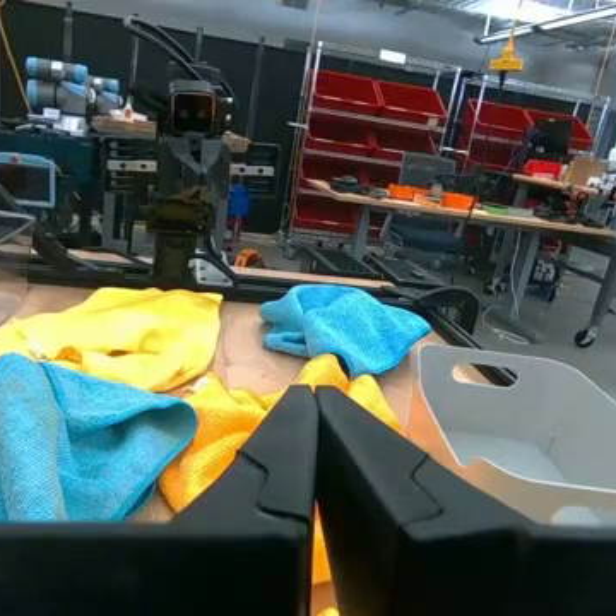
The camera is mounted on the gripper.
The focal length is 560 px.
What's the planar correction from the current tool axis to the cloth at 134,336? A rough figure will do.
In gripper coordinates, pointing the fingers straight at the cloth at 134,336 calls for a shift of 5 inches to the left and 6 inches down.
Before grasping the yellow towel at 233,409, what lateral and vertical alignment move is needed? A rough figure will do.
The end effector points straight at the yellow towel at 233,409 after shifting 1 inch to the left and 6 inches down.
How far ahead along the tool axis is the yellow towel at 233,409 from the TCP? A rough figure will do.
The gripper's remaining advance to be level with the yellow towel at 233,409 is 10 inches.
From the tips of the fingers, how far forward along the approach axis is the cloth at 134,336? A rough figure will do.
The gripper's remaining advance to be level with the cloth at 134,336 is 14 inches.
